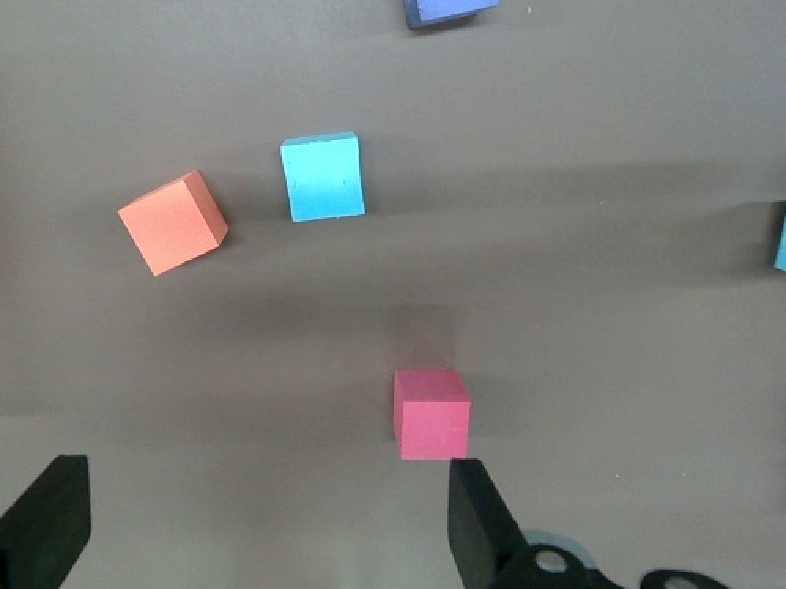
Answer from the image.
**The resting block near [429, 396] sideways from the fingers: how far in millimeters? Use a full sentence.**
The lateral move that lines the hand up with the resting block near [429, 396] is 114 millimetres to the right.

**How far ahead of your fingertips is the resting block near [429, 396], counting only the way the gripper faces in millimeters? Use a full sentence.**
Measured along the approach axis, the fingertips are short of the resting block near [429, 396] by 367 millimetres.

